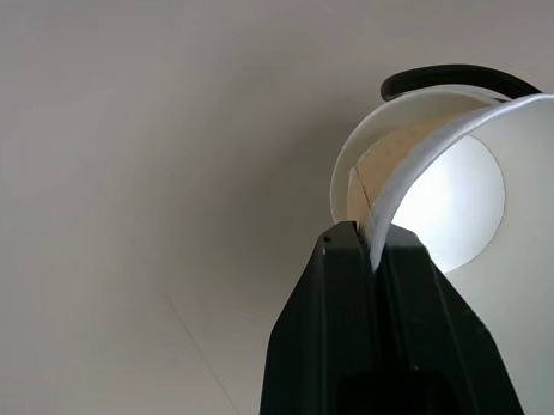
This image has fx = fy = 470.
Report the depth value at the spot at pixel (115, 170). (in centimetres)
37.5 cm
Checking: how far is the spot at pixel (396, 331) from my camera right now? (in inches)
2.5 in
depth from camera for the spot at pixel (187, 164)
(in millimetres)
344 mm
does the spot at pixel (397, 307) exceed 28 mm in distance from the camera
yes
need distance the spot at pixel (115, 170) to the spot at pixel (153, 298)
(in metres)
0.104 m
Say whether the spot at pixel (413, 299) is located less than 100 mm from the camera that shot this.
yes
